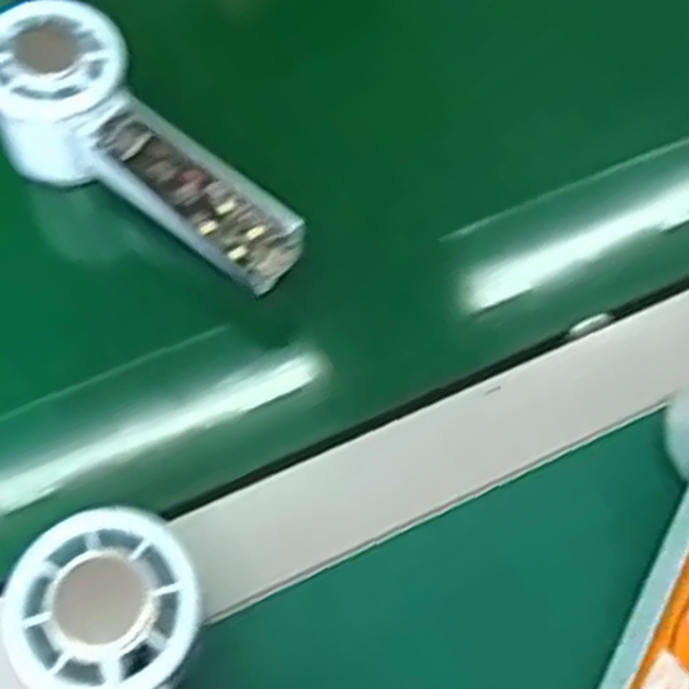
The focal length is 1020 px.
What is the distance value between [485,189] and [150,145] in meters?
0.71

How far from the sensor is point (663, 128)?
114.3 centimetres

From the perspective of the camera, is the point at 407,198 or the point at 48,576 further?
the point at 407,198

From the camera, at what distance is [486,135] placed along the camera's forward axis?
42.47 inches

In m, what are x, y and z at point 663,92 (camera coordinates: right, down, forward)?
(0.361, -0.285, 1.140)

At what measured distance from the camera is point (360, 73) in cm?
105.9

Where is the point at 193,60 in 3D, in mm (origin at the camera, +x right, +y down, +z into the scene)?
(-150, -284, 1028)

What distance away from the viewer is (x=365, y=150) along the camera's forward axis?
3.497ft

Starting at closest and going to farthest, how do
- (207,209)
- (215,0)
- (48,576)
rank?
(48,576)
(207,209)
(215,0)

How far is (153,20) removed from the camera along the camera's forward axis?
3.311ft

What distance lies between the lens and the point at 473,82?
1.07m

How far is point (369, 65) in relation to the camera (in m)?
1.06

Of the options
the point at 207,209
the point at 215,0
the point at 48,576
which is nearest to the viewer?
the point at 48,576

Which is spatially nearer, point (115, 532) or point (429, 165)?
point (115, 532)

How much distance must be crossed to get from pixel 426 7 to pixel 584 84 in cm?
19.3

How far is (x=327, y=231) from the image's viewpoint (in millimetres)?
1065

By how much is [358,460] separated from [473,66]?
66.8cm

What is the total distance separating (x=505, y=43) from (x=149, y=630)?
884 mm

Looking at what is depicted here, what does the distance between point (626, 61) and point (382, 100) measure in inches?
10.83

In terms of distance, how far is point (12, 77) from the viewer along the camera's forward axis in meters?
0.42

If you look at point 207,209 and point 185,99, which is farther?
point 185,99

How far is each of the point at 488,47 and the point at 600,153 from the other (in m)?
0.18

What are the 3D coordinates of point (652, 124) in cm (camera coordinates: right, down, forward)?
(34.6, -24.7, 113.5)
